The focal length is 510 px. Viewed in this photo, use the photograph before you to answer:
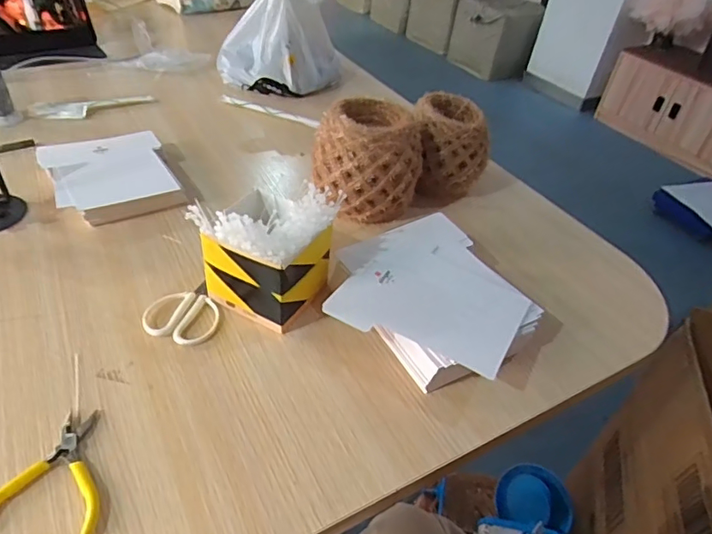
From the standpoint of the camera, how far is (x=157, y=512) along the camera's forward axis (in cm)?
40.4

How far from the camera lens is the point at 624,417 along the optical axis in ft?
3.189

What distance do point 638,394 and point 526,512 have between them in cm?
30.5

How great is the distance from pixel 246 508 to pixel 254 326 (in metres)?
0.198

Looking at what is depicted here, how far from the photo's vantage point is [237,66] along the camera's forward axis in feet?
3.417

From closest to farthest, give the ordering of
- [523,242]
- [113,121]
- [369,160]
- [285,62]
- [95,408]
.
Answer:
[95,408] < [369,160] < [523,242] < [113,121] < [285,62]

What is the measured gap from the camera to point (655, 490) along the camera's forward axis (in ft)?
2.575

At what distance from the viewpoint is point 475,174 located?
0.772m

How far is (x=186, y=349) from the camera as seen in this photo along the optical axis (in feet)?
1.732

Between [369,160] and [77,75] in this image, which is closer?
[369,160]

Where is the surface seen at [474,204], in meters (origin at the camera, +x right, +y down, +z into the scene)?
(0.184, -0.096, 0.793)

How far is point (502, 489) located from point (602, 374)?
2.024ft

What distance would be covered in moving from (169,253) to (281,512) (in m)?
0.360

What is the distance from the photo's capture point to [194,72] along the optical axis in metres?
1.096

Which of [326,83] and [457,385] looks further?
[326,83]

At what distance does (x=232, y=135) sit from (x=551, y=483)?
892 millimetres

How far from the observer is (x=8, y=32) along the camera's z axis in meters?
1.093

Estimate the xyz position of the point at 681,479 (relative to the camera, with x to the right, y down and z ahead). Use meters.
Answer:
(0.459, 0.300, 0.720)

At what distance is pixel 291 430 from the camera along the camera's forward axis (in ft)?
1.535

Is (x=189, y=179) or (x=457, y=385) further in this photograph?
(x=189, y=179)

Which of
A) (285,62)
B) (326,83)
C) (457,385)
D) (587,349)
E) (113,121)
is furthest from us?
(326,83)

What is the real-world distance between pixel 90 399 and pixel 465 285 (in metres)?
0.392

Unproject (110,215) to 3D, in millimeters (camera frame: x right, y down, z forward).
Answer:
(-324, -68, 675)
